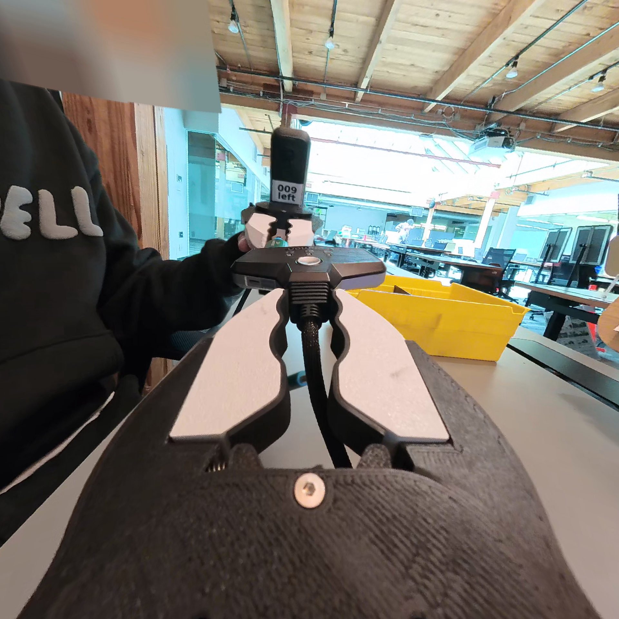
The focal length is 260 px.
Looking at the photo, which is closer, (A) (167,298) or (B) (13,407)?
(B) (13,407)

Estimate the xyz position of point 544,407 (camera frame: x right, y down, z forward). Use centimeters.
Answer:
(30.2, 12.6, 33.3)

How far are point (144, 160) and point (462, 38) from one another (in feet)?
15.205

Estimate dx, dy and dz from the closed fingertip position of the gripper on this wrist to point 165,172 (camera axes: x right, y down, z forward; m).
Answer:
(-0.467, -0.435, 0.699)

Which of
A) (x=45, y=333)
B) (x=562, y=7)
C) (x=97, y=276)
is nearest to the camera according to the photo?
(x=45, y=333)

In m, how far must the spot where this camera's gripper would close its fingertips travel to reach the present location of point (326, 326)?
0.369

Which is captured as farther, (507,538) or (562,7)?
(562,7)

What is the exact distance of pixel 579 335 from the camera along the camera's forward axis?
2178 mm

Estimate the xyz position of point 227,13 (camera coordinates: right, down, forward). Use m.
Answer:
(-1.054, -3.817, 3.348)

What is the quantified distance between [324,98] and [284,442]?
5.846 m

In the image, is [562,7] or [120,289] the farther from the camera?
[562,7]

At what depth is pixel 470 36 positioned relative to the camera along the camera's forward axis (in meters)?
3.256

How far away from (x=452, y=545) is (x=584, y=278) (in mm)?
4899

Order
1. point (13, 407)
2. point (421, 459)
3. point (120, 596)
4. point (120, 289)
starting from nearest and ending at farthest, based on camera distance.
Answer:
point (120, 596), point (421, 459), point (13, 407), point (120, 289)

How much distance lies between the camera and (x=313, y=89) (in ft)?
14.865

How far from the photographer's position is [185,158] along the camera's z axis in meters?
4.653

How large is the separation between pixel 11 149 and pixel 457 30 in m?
4.879

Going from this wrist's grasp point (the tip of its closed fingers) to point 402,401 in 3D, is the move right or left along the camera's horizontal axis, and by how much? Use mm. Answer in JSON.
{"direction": "right", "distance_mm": 26}

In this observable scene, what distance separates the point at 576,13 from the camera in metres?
2.767

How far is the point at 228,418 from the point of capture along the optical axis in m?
0.067

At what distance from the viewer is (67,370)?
238 millimetres

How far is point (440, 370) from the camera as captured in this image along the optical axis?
0.268 ft

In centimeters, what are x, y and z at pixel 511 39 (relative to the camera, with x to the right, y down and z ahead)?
(249.1, -332.4, 319.7)

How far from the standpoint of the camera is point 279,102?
4.495 m

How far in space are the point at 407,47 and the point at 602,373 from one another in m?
4.917

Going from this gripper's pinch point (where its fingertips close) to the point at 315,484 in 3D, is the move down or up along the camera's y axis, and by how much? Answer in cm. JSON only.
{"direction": "down", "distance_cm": 4.3}

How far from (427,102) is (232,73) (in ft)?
10.691
